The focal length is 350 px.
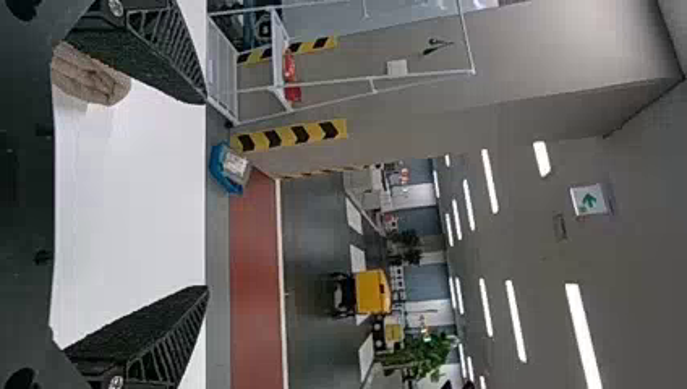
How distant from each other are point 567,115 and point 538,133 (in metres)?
0.28

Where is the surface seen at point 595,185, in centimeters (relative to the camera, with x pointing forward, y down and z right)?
(276.6, -5.9, 195.6)

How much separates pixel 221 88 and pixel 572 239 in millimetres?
3484

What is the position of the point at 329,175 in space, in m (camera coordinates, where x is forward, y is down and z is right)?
(5.776, -0.281, -0.313)

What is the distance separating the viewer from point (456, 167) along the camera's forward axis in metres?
9.64

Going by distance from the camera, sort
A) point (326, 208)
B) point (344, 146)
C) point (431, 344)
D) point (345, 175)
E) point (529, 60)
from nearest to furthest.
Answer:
point (529, 60)
point (344, 146)
point (326, 208)
point (345, 175)
point (431, 344)

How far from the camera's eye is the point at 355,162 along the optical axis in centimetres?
283.9

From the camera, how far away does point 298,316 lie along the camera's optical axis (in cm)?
343.2

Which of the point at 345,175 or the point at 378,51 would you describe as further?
the point at 345,175

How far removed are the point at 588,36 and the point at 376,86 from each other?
50.33 inches

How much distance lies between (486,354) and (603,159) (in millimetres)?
7283

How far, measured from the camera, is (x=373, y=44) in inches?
91.95

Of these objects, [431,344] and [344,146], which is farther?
[431,344]

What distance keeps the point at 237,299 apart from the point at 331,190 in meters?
3.69

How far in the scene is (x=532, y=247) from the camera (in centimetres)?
468.8

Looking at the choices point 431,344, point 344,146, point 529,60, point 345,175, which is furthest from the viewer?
point 431,344

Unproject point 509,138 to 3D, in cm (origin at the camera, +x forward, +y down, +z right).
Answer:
(263.0, -40.9, 120.6)

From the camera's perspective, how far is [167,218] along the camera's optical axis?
448 millimetres

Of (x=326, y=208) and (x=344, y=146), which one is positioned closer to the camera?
(x=344, y=146)

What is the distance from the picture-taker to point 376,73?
2.28 m

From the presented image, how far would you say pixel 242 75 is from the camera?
2.44 meters

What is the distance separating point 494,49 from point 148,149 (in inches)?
87.62

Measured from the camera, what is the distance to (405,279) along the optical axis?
585.48 inches
